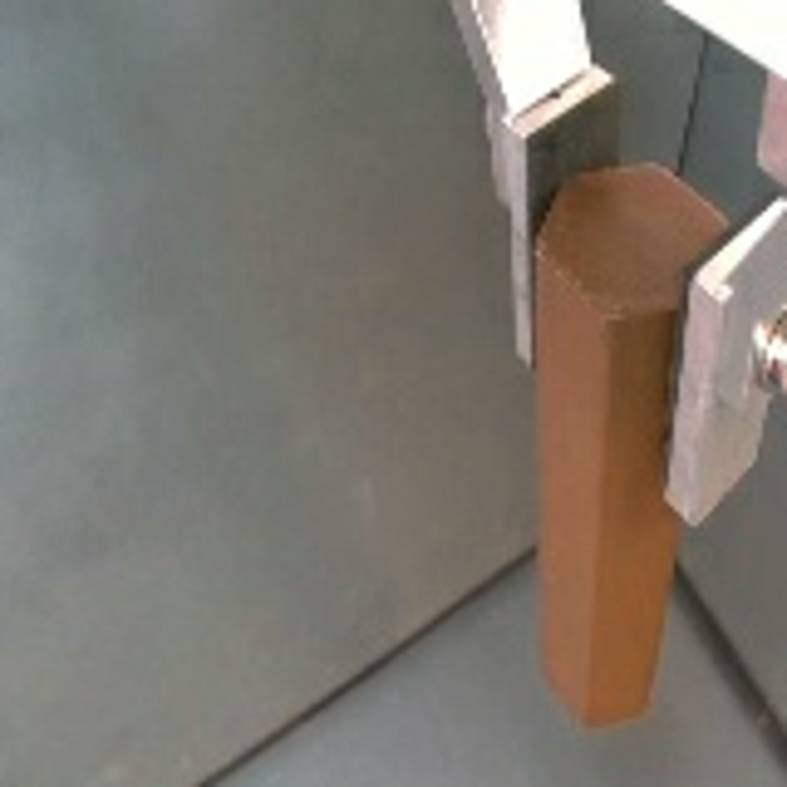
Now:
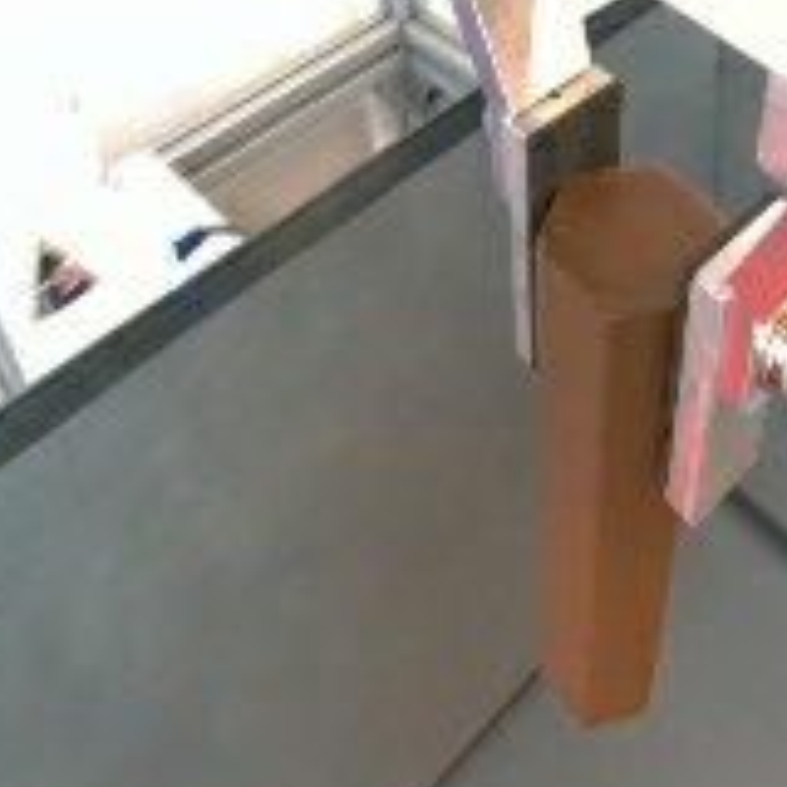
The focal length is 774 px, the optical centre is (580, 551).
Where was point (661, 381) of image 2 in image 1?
moved
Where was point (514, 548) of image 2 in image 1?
[255, 539]
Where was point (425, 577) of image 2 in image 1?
[81, 556]
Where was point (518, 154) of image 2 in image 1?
moved
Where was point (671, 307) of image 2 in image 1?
moved
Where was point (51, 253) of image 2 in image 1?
out of view
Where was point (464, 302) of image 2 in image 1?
[206, 128]
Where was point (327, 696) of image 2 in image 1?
out of view
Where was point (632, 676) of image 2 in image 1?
moved
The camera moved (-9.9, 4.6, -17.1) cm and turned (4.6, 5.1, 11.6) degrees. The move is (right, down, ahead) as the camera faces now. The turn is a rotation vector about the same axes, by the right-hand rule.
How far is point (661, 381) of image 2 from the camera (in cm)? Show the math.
Match in image 1: it moved, so can't triangulate
Depth ~ 13.2 cm
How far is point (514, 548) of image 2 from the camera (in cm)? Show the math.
Match in image 1: (255, 539)
Lens distortion: small
Corrected for the turn = (255, 539) rotated by (-4.6, -5.1, -11.6) degrees = (180, 678)
Shift in x = 180 - 514 = -334 px
Pixels from centre = 180 - 580 = -400 px
Depth = (focal length * move right - pixels from centre * move ahead) / shift = (774 * (-9.9) - (-400) * (-17.1)) / (-334) = (-7662.6 - 6840) / (-334) = -14502.6 / (-334) = 43.4 cm
